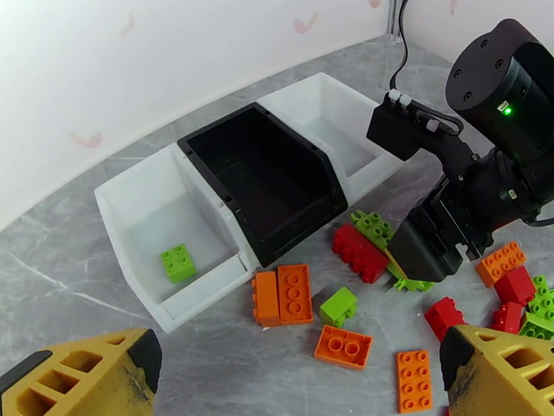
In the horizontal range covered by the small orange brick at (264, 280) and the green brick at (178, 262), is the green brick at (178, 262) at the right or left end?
left
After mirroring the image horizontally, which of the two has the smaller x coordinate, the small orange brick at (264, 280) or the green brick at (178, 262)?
the small orange brick
